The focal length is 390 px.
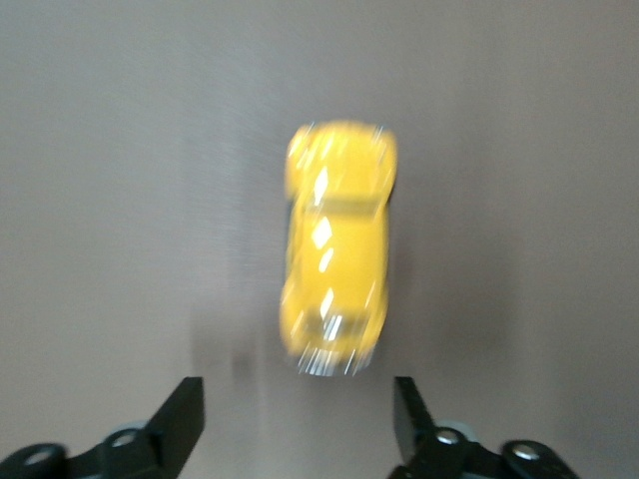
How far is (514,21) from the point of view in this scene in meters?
0.17

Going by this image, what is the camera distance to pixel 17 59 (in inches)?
6.70

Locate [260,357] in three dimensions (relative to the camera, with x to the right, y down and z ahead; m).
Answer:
(-0.029, 0.053, 0.180)

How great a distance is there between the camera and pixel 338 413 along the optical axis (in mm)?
183

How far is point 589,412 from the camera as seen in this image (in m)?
0.18

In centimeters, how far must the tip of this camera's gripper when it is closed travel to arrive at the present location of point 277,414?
2.9

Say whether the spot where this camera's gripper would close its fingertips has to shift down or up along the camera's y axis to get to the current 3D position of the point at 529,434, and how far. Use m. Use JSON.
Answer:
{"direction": "down", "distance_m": 0.030}

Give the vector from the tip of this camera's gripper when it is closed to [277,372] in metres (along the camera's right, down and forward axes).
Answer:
(-0.011, -0.002, 0.017)

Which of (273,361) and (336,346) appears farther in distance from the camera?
(273,361)

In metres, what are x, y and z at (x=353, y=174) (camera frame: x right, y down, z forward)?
(0.010, -0.023, 0.129)

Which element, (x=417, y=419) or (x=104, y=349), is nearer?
(x=417, y=419)

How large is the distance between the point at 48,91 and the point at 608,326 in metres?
0.28

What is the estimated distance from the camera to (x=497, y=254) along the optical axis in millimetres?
182

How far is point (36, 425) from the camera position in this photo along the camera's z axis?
0.18 meters

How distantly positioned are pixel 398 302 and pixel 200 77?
13.7cm

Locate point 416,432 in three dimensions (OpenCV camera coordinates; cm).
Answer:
(2.8, 5.7, 11.6)

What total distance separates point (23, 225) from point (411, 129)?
183mm

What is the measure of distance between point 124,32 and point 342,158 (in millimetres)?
123

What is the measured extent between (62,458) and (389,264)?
5.37 inches

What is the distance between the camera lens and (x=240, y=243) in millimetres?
179

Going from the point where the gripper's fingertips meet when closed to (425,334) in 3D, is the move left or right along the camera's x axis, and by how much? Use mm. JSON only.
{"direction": "right", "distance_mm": 59}

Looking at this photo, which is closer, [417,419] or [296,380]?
[417,419]

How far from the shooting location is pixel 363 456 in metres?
0.18

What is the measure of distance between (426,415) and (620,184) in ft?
0.48

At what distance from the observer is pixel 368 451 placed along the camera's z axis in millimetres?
185
